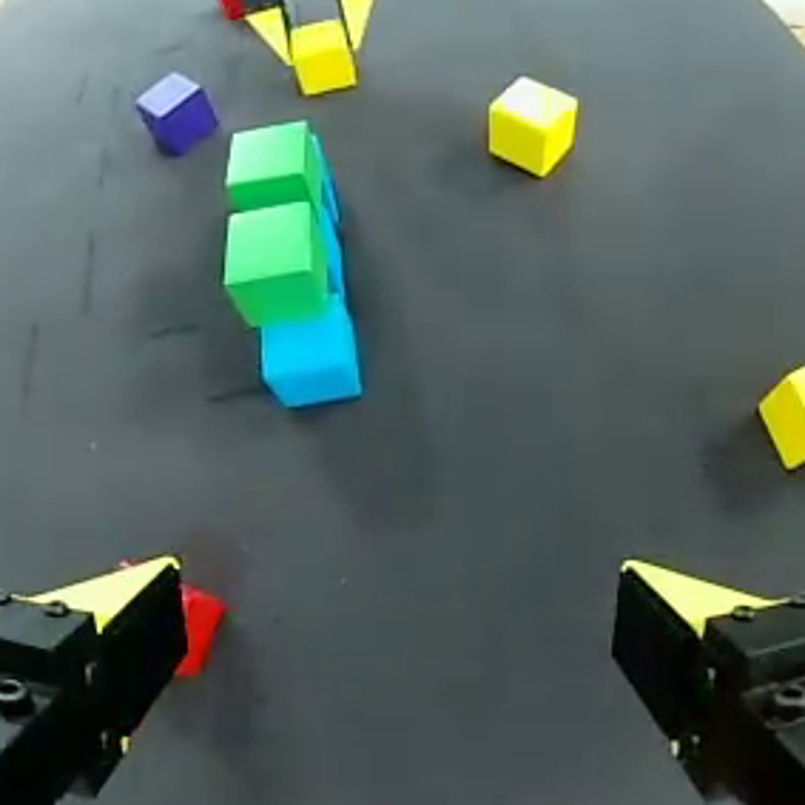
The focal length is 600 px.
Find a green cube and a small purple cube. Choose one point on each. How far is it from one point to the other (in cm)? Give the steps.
Green cube: pixel (277, 283), depth ≈ 19.1 cm
Small purple cube: pixel (177, 112), depth ≈ 28.5 cm
Offset across the image ≈ 13.0 cm
Depth offset = 28.5 − 19.1 = 9.4 cm
Distance = √(offset across the image² + depth offset²) = √(13.0² + 9.4²) = 16.0 cm
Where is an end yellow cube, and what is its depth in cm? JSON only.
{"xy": [322, 46], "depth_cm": 28.8}
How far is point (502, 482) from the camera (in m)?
0.209
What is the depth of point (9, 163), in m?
0.332
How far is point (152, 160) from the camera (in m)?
0.307
